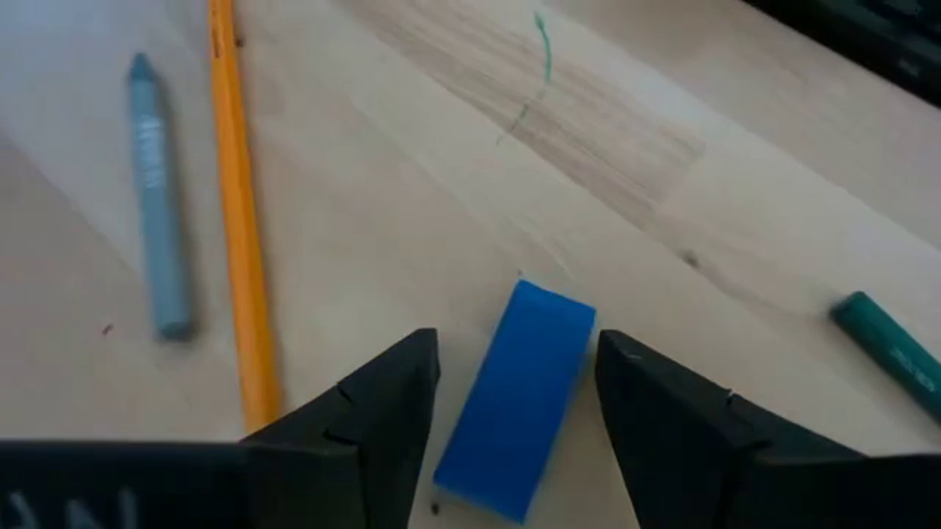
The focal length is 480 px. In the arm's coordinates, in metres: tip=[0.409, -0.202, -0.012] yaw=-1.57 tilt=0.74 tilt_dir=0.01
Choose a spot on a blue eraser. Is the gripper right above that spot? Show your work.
Blue eraser: pixel (518, 379)
Going straight down, the gripper lands at: (518, 352)
Offset right in the picture ≈ -0.002 m
Offset up in the picture ≈ -0.008 m
Picture right, in the arm's axes = (cos(yaw), sin(yaw)) = (cos(-1.57), sin(-1.57)) = (0.001, -1.000)
Picture up, in the arm's axes = (-sin(yaw), cos(yaw)) = (1.000, 0.001)
Move = offset right × picture right + offset up × picture up = -0.002 × (0.001, -1.000) + (-0.008) × (1.000, 0.001) = (-0.008, 0.002) m
New position = tip + move = (0.409, -0.202) + (-0.008, 0.002) = (0.401, -0.200) m
Length of the move = √((-0.008)² + 0.002²) = 0.008 m
Lined up (within 0.02 m)? 0.008 < 0.02, so yes
